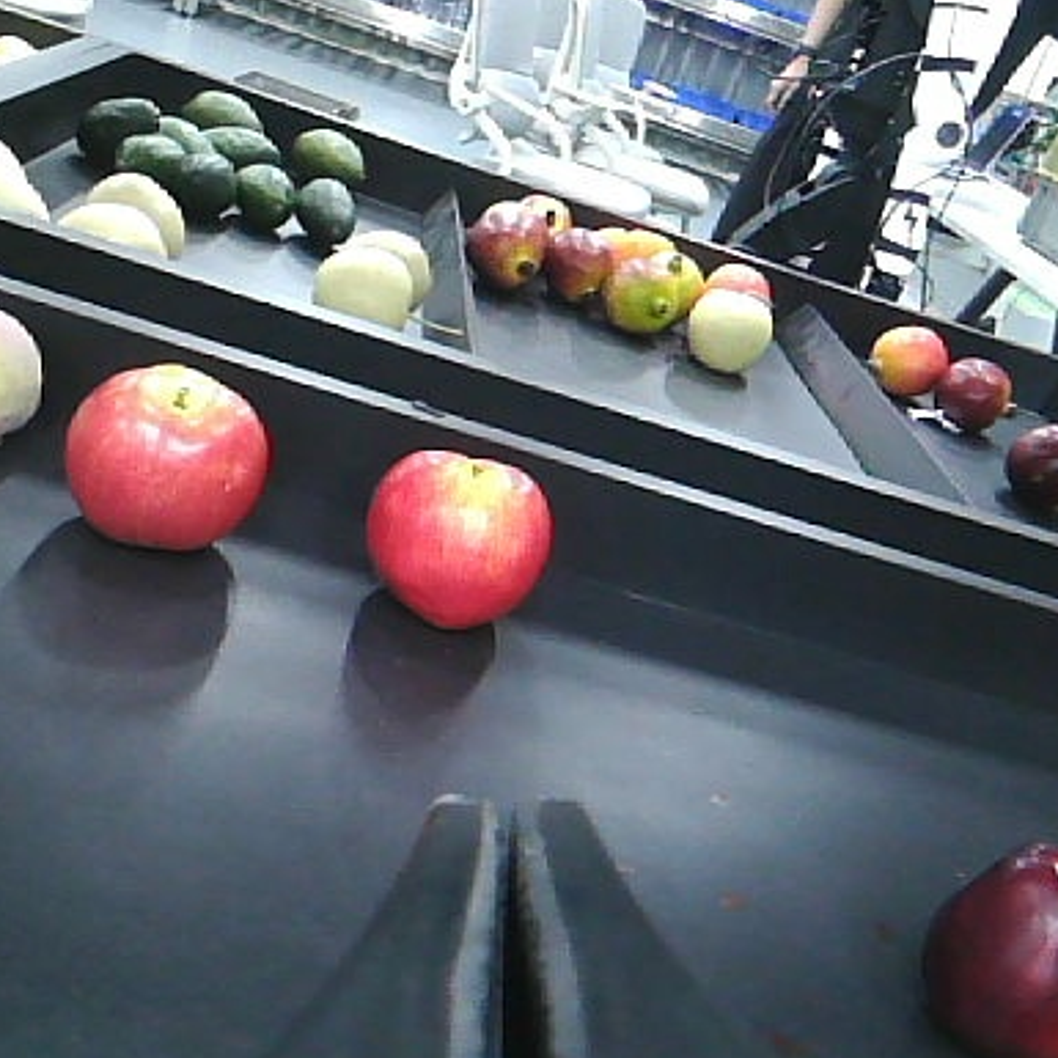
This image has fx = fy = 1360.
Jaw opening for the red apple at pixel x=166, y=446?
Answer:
about 3.8 inches
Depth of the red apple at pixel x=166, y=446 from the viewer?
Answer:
about 26.0 inches
